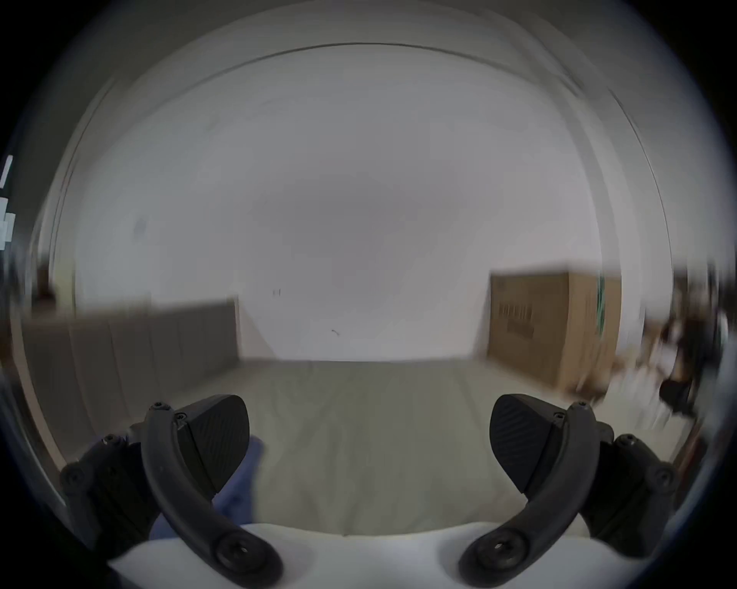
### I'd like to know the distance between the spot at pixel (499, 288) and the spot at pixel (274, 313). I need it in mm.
~1304 mm

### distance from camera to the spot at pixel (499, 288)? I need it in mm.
Depth: 1111 mm.

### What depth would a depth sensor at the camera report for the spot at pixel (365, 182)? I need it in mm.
About 1144 mm from the camera.

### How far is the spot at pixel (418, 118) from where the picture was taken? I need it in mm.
About 1110 mm.

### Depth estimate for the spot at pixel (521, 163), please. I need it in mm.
I'd say 1132 mm.

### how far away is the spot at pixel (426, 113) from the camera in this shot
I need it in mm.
I'd say 1106 mm.

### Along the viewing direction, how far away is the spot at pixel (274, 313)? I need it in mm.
Looks like 1186 mm.

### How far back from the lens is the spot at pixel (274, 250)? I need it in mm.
Maybe 1164 mm.

